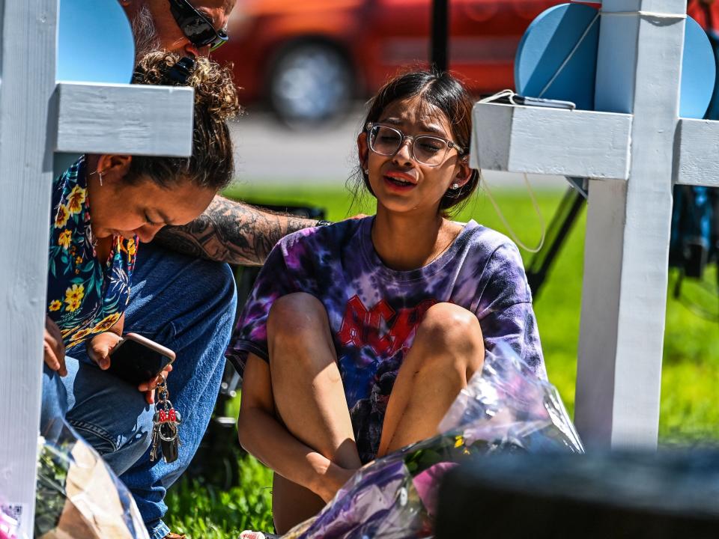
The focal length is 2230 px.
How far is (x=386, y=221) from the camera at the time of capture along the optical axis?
5.46 meters

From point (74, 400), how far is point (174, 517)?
1.45m

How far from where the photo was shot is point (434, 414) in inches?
187

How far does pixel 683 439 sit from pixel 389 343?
140 centimetres

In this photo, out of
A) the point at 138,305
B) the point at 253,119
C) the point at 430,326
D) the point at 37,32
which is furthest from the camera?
the point at 253,119

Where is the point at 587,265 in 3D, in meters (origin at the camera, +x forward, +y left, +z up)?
(4.89, -0.50, 0.01)

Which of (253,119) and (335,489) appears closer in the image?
(335,489)

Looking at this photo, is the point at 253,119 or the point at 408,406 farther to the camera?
the point at 253,119

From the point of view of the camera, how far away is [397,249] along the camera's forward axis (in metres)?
5.44

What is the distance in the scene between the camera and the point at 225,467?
760 centimetres

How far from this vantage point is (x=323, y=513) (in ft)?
14.2

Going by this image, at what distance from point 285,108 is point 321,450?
70.7 ft

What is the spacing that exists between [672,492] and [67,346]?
2689mm

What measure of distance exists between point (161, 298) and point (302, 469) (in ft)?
4.23

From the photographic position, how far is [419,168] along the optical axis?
532 centimetres

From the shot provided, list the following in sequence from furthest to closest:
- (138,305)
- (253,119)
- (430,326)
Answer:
(253,119) → (138,305) → (430,326)

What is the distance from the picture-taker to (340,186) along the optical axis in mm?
21287

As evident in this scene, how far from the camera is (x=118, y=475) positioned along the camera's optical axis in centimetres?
581

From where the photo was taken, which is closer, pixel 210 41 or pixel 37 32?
pixel 37 32

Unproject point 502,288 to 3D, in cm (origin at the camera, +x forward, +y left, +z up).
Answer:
(519, -33, -4)

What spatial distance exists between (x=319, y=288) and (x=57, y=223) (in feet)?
2.88

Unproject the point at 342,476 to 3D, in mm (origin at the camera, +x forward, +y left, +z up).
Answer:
(4752, 36, -441)

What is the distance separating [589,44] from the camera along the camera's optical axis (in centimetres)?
473
